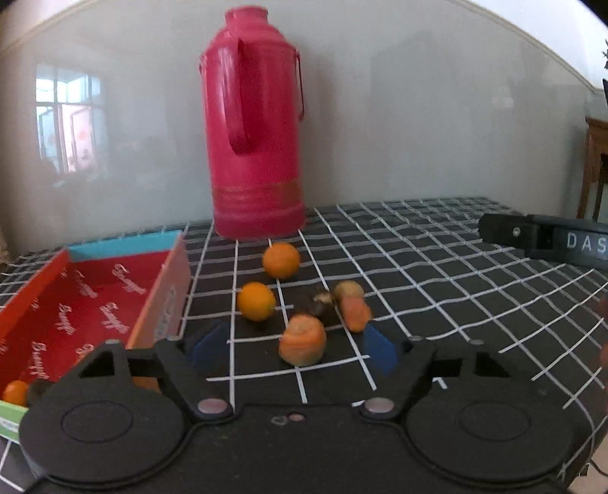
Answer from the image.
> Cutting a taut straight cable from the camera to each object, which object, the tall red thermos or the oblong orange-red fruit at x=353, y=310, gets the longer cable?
the tall red thermos
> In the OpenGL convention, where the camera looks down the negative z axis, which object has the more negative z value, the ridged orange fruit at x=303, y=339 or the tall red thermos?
the tall red thermos
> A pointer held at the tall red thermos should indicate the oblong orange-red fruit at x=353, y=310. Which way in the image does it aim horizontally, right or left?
right
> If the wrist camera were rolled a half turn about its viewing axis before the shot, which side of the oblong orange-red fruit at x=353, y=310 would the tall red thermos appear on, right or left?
right
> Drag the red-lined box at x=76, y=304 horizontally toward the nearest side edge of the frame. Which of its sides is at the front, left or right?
left
